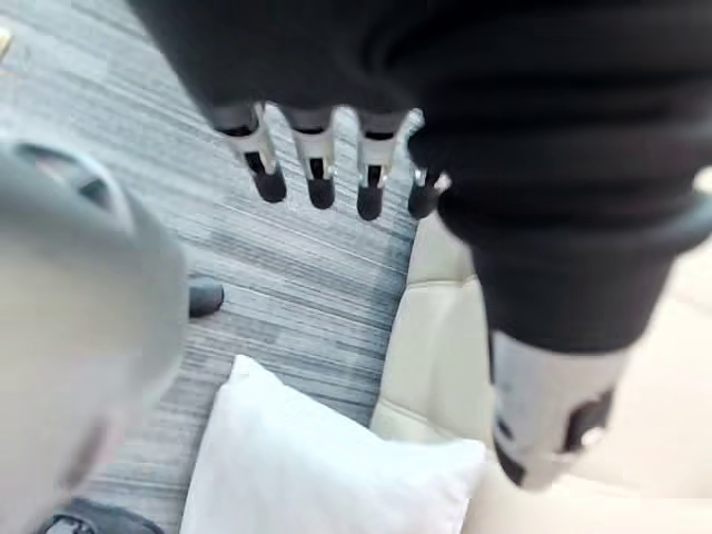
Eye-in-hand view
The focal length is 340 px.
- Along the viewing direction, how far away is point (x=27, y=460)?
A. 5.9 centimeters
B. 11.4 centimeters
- B.
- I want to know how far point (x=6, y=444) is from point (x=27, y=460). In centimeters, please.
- 1.1 centimeters
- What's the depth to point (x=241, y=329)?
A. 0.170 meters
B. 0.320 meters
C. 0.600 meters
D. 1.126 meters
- C.
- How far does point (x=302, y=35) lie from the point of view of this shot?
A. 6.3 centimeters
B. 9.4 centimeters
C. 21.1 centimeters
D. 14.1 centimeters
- A.
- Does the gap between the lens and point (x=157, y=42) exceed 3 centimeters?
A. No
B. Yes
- B.
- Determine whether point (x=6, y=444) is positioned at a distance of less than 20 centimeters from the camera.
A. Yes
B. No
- A.
